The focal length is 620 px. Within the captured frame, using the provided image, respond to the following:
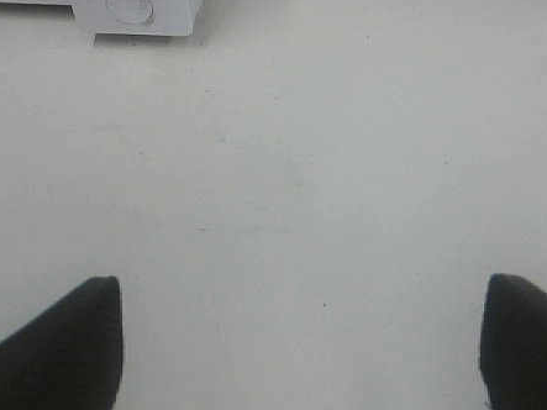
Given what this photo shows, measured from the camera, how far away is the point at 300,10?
1.839 ft

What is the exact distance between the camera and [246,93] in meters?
0.499

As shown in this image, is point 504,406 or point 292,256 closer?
point 504,406

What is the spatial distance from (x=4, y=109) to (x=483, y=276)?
0.375 metres

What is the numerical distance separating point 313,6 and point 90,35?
0.200 meters

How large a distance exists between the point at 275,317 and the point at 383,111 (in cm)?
19.6

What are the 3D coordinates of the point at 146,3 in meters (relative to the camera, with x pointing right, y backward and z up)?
(-0.100, -0.483, 0.159)

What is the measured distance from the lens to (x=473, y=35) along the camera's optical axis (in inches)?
21.40

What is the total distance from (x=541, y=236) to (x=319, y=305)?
16.4 centimetres

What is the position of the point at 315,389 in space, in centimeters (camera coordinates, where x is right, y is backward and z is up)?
(2.4, -36.2, -10.5)

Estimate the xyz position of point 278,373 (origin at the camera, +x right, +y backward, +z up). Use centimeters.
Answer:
(0.3, -36.8, -9.7)

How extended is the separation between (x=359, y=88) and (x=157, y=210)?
195mm

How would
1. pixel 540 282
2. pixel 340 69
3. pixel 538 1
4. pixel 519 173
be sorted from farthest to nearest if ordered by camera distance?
pixel 538 1, pixel 340 69, pixel 519 173, pixel 540 282

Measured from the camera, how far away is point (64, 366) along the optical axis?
0.315 feet

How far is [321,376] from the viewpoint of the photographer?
1.203 feet

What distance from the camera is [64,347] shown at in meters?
0.095

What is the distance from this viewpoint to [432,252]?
414 mm

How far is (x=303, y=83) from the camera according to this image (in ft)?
1.659

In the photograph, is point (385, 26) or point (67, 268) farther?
point (385, 26)

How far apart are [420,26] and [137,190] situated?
0.296 m

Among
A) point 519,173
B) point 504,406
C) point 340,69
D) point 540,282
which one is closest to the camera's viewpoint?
point 504,406

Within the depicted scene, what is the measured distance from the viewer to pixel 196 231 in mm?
424
